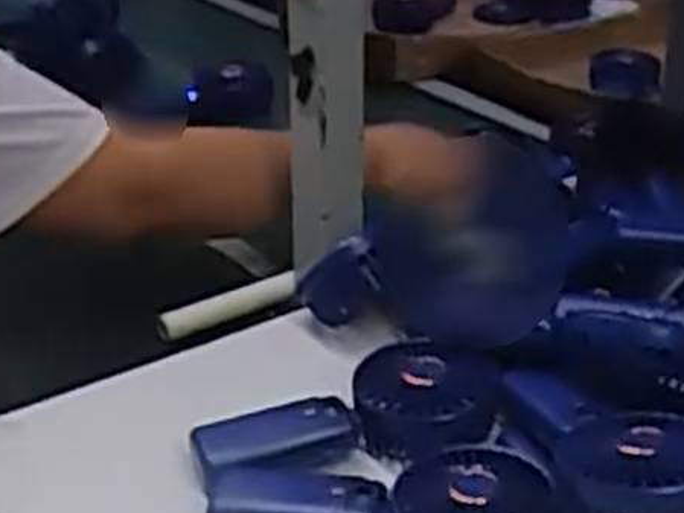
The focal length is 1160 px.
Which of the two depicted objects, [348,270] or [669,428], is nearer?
[669,428]

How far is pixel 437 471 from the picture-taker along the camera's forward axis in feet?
2.08

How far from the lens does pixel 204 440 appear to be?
2.250ft

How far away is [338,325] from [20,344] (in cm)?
23.2

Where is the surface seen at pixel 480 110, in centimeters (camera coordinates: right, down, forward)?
(17.2, -18.1, 142.9)

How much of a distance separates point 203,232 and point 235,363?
0.15 m

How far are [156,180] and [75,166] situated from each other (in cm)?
7.2

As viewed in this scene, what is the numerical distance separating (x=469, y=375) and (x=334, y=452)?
96 mm

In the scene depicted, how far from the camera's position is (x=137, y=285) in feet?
2.88

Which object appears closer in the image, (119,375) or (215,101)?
(119,375)

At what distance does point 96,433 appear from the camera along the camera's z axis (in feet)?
2.41

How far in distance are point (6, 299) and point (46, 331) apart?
0.124ft

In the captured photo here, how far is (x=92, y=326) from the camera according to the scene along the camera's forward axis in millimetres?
881

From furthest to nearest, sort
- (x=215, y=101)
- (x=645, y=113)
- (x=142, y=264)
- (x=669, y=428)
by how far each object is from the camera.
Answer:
(x=215, y=101), (x=645, y=113), (x=142, y=264), (x=669, y=428)

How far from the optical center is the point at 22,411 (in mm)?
755

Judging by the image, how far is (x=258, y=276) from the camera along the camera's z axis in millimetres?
963

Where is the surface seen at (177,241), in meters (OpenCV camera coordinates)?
(-0.125, -0.012, 0.910)

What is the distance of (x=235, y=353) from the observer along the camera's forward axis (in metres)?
0.83

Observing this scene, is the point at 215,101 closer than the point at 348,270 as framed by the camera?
No

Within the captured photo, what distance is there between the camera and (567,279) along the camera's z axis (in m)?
0.85

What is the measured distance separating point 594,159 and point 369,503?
22.80 inches

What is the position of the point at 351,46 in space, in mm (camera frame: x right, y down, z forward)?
(7, -146, 809)

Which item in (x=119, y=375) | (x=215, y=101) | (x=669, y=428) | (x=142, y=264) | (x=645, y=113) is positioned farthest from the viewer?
(x=215, y=101)
